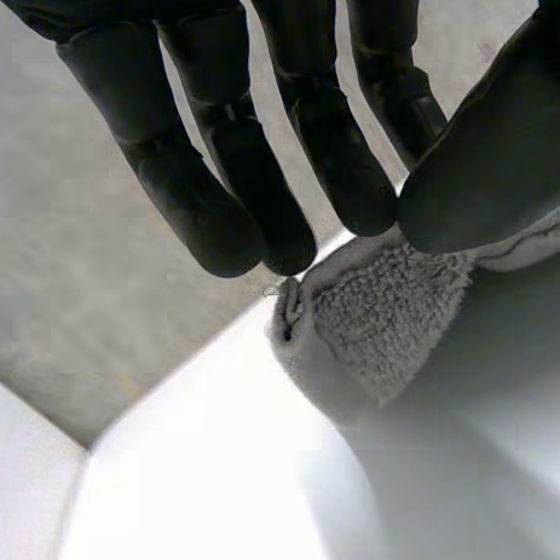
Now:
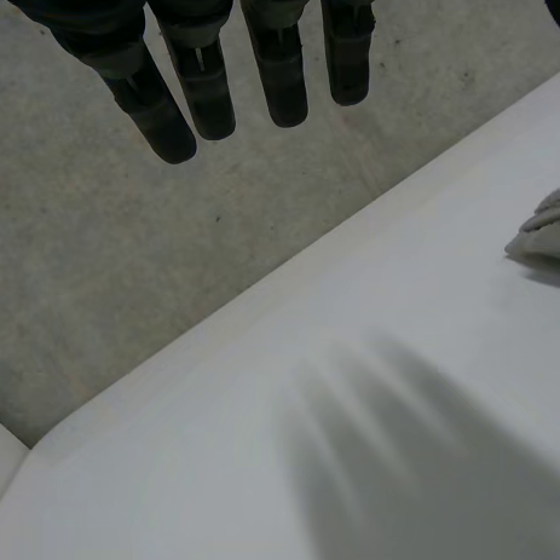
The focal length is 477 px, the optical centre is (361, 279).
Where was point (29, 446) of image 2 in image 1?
[86, 447]
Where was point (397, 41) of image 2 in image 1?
[419, 17]
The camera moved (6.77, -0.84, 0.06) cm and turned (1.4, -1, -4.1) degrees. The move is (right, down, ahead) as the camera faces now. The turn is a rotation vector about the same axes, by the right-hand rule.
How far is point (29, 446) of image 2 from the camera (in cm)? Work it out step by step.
In image 1: (86, 447)
Lens distortion: small
Corrected for the turn = (86, 447) rotated by (-1.4, 1, 4.1) degrees = (83, 439)
Parallax in x = 83 - 29 = 54 px
Pixels from centre = 83 - 361 = -278 px
Depth = (focal length * move right - pixels from centre * move ahead) / parallax = (477 * 6.77 - (-278) * 0.06) / 54 = (3229.29 - (-16.68)) / 54 = 3245.97 / 54 = 60.1 cm
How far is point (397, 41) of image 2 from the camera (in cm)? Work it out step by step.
In image 1: (419, 17)
Lens distortion: small
Corrected for the turn = (419, 17) rotated by (-1.4, 1, 4.1) degrees = (445, 36)
Parallax in x = 445 - 397 = 48 px
Pixels from centre = 445 - 361 = 84 px
Depth = (focal length * move right - pixels from centre * move ahead) / parallax = (477 * 6.77 - 84 * 0.06) / 48 = (3229.29 - 5.04) / 48 = 3224.25 / 48 = 67.2 cm
